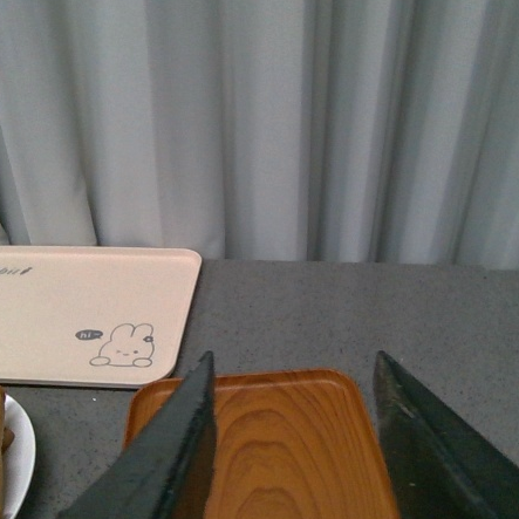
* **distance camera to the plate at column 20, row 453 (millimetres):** 380
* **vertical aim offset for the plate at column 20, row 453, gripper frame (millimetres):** down: 260
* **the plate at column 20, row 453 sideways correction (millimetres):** left: 194
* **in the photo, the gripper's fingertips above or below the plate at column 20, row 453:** above
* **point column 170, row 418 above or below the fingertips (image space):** below
